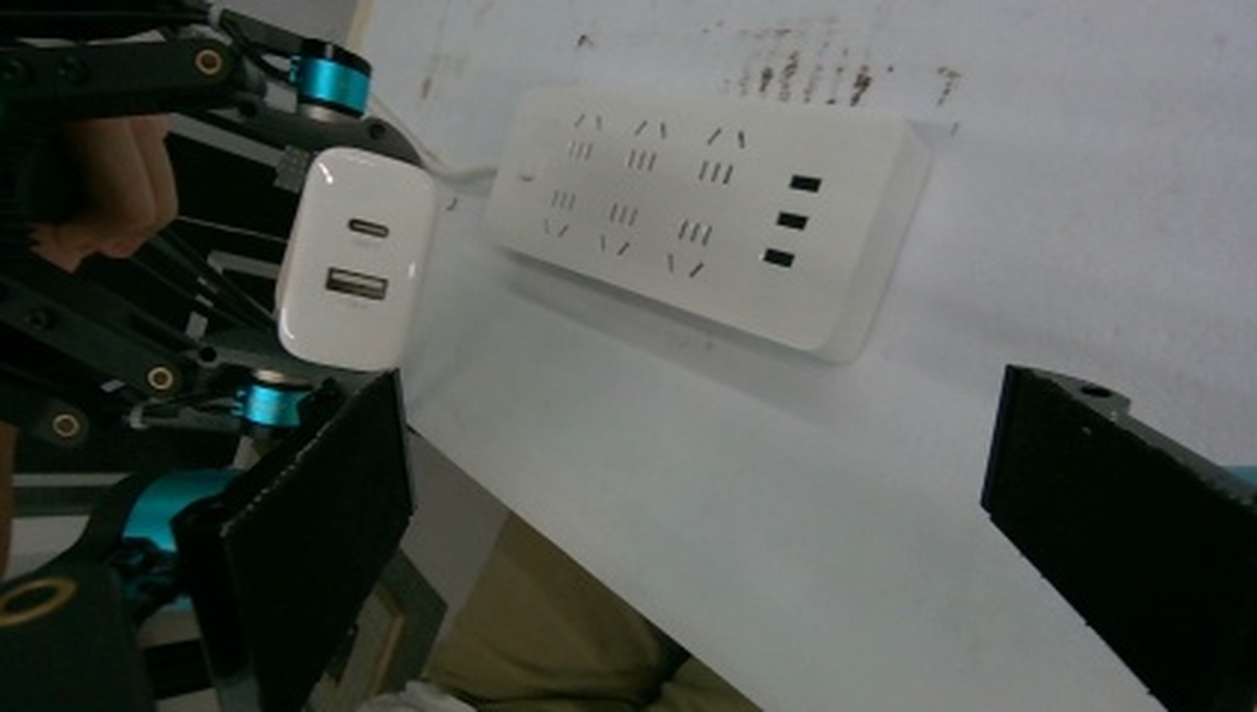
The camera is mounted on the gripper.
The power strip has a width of eight centimetres.
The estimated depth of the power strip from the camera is twenty-six centimetres.
